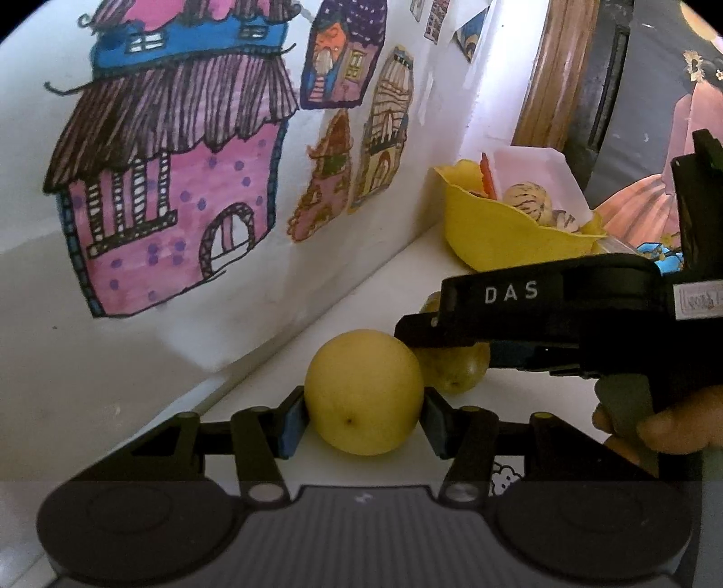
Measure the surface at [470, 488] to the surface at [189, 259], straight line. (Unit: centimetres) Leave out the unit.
9.7
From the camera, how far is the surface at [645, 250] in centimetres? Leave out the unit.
51.6
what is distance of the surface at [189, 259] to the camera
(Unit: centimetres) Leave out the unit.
9.3
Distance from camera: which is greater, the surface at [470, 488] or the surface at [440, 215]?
surface at [440, 215]
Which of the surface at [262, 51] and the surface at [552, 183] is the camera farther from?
surface at [552, 183]
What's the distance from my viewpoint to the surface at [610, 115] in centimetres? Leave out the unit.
44.1
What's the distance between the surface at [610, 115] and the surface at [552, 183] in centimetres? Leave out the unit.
38.0
